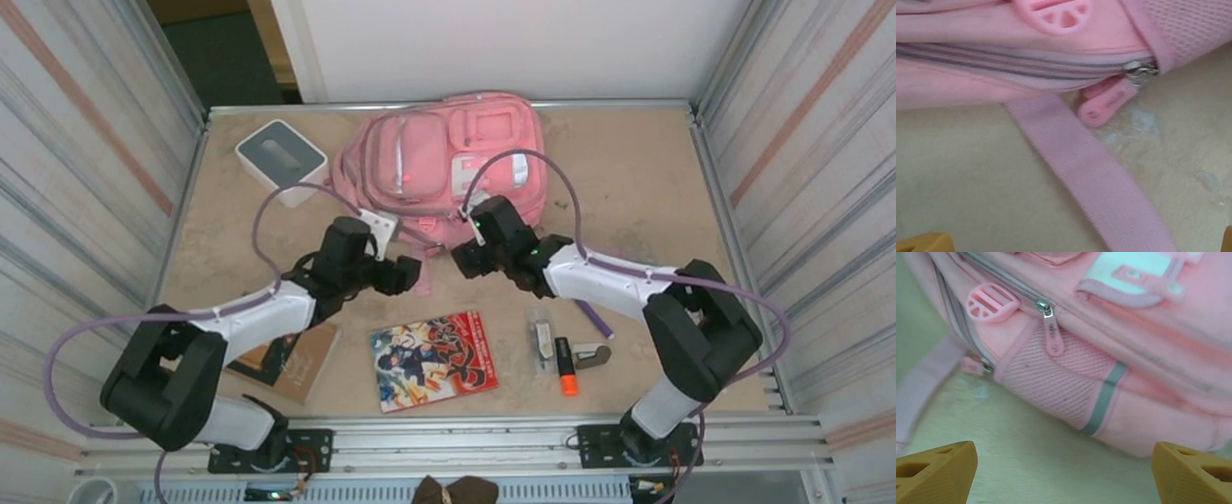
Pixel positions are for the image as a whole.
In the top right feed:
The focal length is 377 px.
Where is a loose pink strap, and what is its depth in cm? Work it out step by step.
Pixel: (1100, 192)
Opposite edges: (1084, 212), (1131, 178)
Apparent size = sqrt((1131 - 1084)**2 + (212 - 178)**2) = 58 px
Actual size ~ 2.7 cm
Depth = focal length * actual size / apparent size = 377 * 2.7 / 58 = 17.6 cm
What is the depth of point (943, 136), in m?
0.174
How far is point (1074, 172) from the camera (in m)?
0.176
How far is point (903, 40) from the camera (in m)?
0.153
